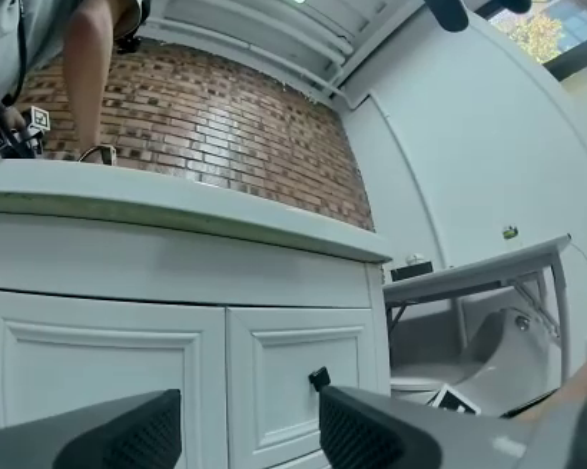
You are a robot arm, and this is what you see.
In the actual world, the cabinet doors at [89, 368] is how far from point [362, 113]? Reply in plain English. Just about 2.101 metres.
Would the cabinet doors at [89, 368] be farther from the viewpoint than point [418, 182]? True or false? false
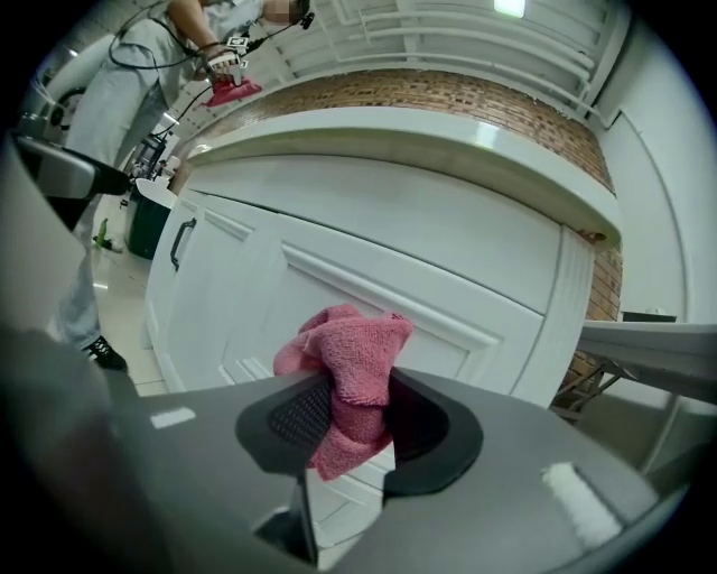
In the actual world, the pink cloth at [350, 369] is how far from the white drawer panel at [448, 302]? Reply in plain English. Just about 0.088 metres.
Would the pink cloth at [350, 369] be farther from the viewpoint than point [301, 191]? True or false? false
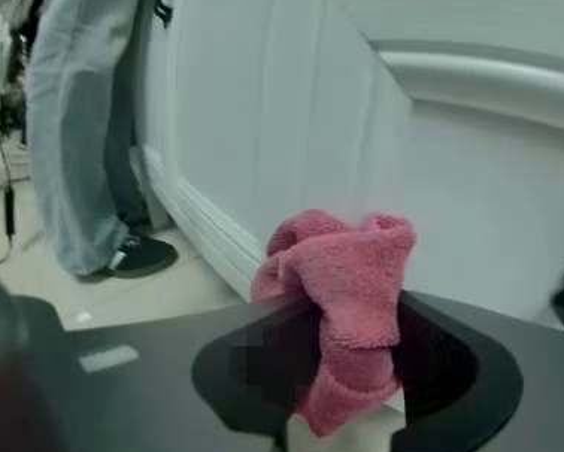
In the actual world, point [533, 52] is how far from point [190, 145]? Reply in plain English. Just about 0.293 metres.
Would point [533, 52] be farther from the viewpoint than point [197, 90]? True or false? false
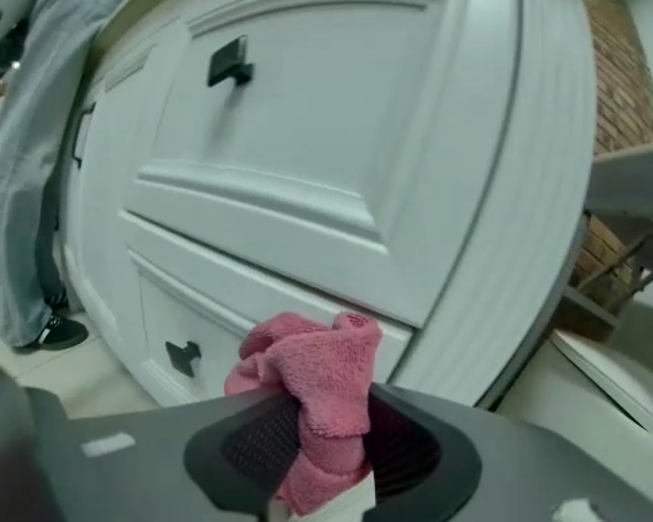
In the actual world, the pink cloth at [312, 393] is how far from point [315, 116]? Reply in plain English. Just about 0.132 metres.
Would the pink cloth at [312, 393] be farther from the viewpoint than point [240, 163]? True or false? false
